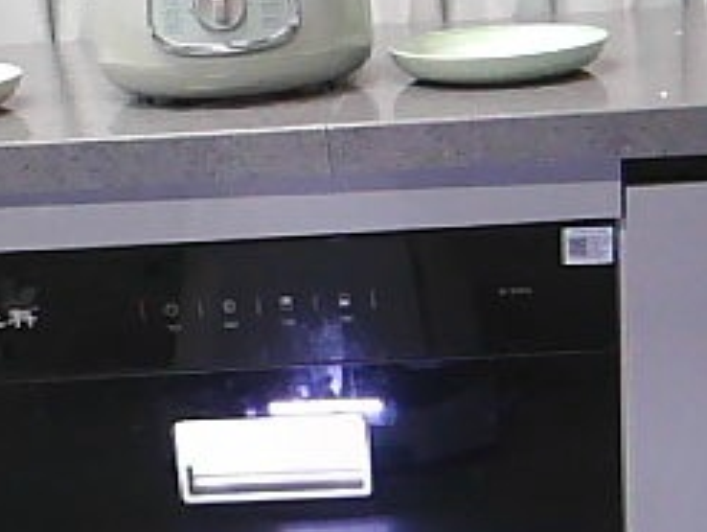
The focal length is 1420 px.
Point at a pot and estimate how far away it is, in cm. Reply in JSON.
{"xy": [260, 12], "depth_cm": 123.1}
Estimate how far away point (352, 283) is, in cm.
113.9
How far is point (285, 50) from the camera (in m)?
1.245
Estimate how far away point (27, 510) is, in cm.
122.5
